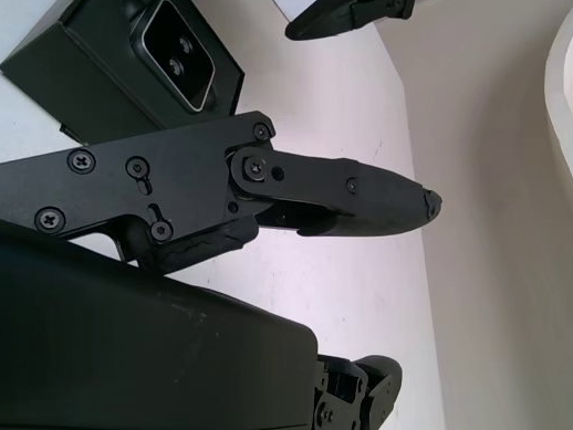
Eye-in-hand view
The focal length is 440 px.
point (9, 185) vs the box @ (127, 58) nearer camera ... point (9, 185)
point (254, 331) distance from viewpoint (centimetres) ... 7.7
point (195, 323) camera depth (centimetres) ... 6.7
Distance (the box @ (127, 58), point (254, 331)) (centimetres) ... 12.9
point (144, 154) observed depth (centimetres) ... 7.4
point (208, 143) camera depth (centimetres) ... 8.2
